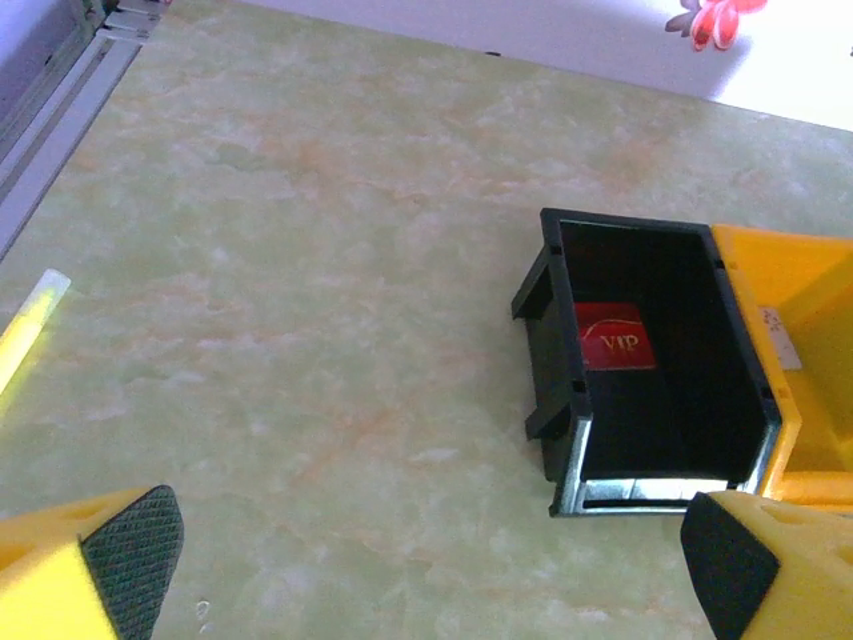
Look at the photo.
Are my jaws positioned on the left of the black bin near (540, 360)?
yep

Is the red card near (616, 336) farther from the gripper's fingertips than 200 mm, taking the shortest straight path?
yep

